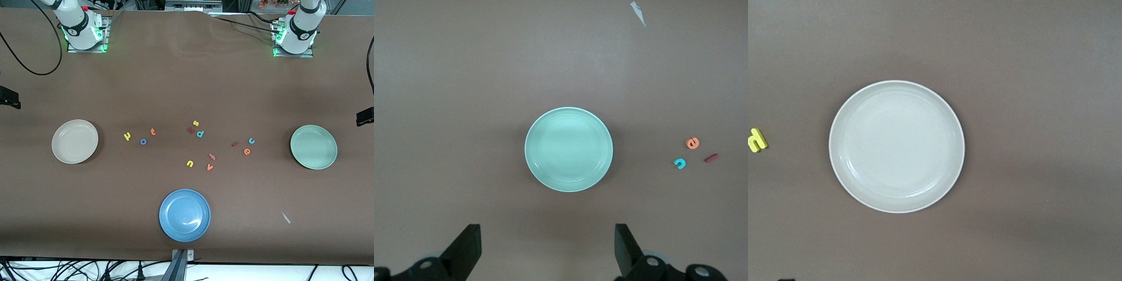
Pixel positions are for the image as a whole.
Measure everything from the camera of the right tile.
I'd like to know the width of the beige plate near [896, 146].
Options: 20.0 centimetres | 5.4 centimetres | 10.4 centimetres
20.0 centimetres
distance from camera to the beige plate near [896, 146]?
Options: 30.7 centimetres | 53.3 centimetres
53.3 centimetres
